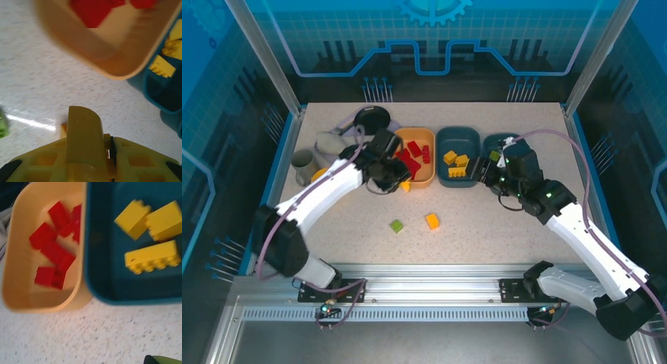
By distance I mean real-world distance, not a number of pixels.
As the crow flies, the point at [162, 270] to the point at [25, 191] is 287 mm.
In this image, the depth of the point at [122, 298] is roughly 355 mm.
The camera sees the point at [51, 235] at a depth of 449 mm.
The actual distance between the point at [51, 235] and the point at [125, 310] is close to 194 mm.
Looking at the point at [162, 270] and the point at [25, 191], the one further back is the point at [25, 191].
